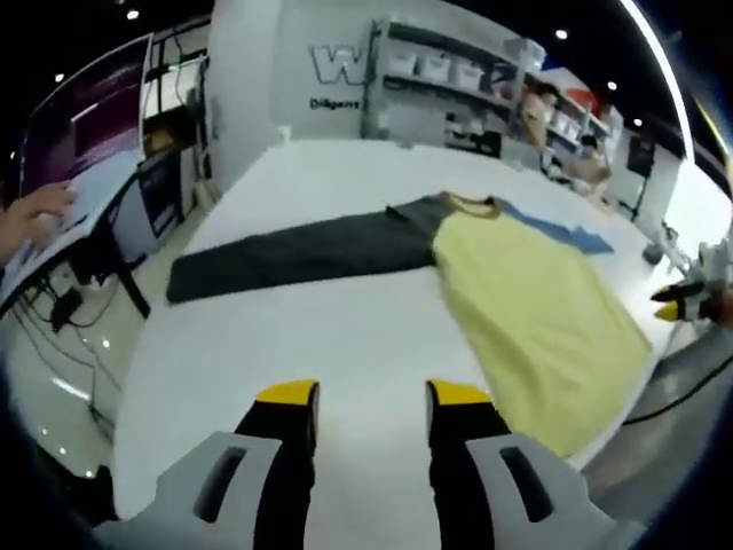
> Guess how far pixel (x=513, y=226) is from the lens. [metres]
0.391
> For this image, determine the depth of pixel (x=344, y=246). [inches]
11.7
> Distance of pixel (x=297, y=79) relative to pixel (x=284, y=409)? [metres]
2.736
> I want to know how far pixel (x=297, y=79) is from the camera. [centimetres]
177.0
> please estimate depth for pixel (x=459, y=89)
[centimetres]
163.0
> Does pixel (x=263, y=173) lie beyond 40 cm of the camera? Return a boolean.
True
